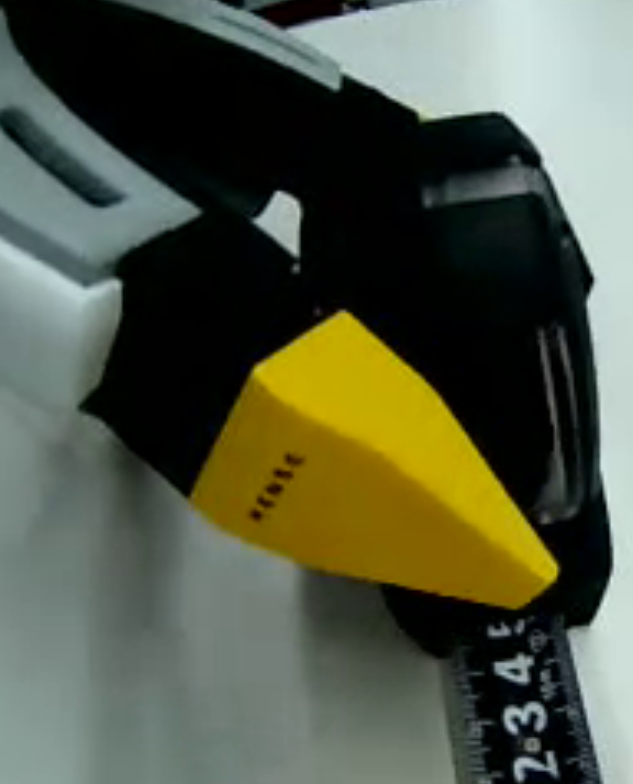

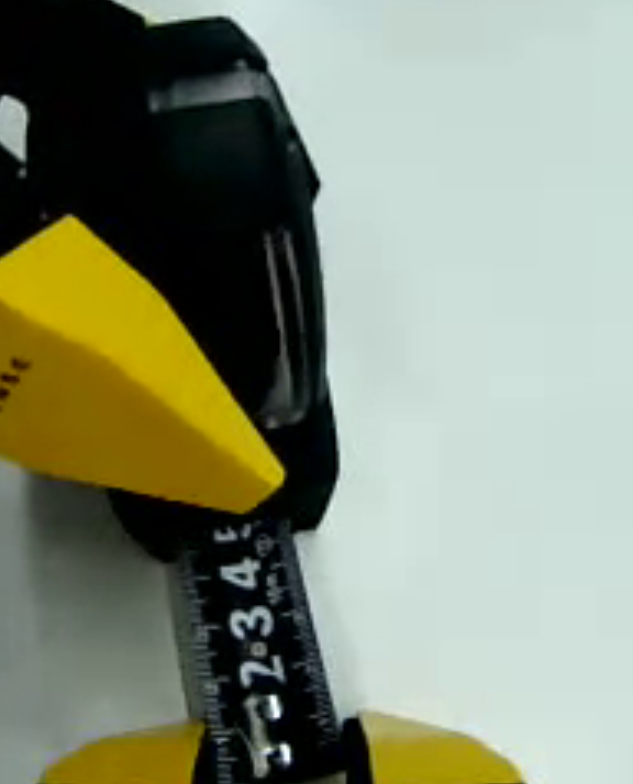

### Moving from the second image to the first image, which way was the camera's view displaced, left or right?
left

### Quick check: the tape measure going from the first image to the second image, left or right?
left

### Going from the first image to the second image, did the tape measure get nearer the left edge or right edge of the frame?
left edge

